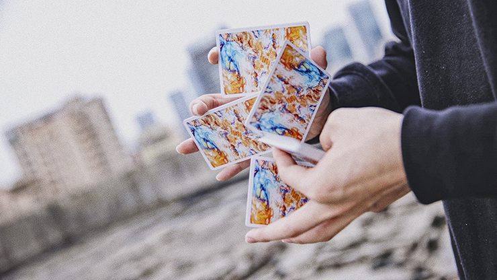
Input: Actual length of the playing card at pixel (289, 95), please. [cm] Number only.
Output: 8.4
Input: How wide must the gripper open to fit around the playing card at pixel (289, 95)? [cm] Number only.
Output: 5.8
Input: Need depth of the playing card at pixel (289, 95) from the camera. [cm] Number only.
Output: 39.3
